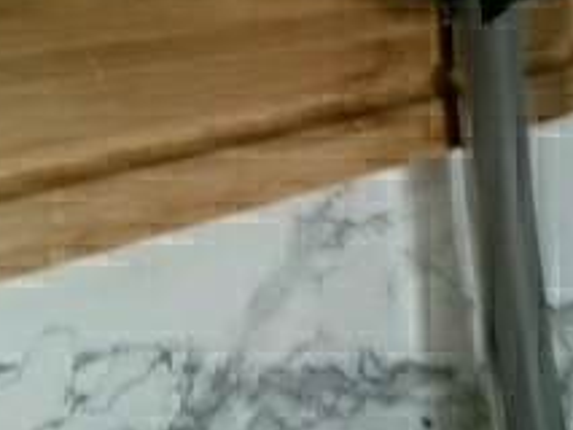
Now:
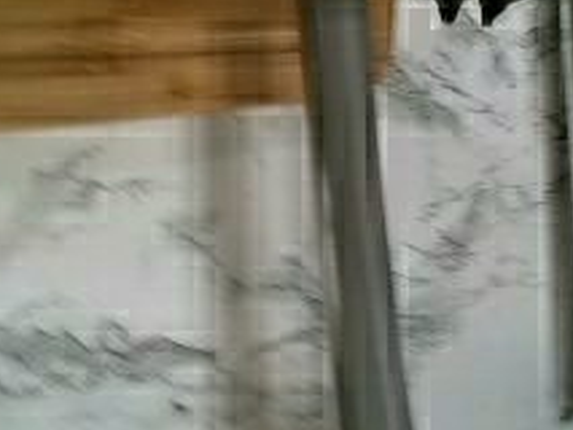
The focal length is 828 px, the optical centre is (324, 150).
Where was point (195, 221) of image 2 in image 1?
[430, 246]
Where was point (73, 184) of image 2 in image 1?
[331, 225]
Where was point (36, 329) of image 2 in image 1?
[307, 366]
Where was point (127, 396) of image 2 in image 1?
[383, 419]
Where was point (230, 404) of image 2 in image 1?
[467, 414]
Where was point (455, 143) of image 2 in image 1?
out of view
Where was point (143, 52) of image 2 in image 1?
[401, 99]
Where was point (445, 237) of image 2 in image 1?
out of view
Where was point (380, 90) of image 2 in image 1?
out of view
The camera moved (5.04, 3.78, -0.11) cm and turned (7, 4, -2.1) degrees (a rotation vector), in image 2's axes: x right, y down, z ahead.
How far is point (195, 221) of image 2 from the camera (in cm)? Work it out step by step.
Match in image 1: (430, 246)
Lens distortion: small
With the camera's turn undone = (430, 246) rotated by (-7, -4, 2.1) degrees = (368, 352)
Parallax in x = 368 − 195 = 173 px
Pixels from centre = 368 − 324 = 44 px
Depth = (focal length × move right − pixels from centre × move ahead) ÷ parallax = (828 × 5.04 − 44 × (-0.11)) ÷ 173 = (4173.12 − (-4.84)) ÷ 173 = 4177.96 ÷ 173 = 24.2 cm
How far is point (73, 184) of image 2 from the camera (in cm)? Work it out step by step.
Match in image 1: (331, 225)
Lens distortion: small
With the camera's turn undone = (331, 225) rotated by (-7, -4, 2.1) degrees = (268, 328)
Parallax in x = 268 − 73 = 195 px
Pixels from centre = 268 − 324 = -56 px
Depth = (focal length × move right − pixels from centre × move ahead) ÷ parallax = (828 × 5.04 − (-56) × (-0.11)) ÷ 195 = (4173.12 − 6.16) ÷ 195 = 4166.96 ÷ 195 = 21.4 cm
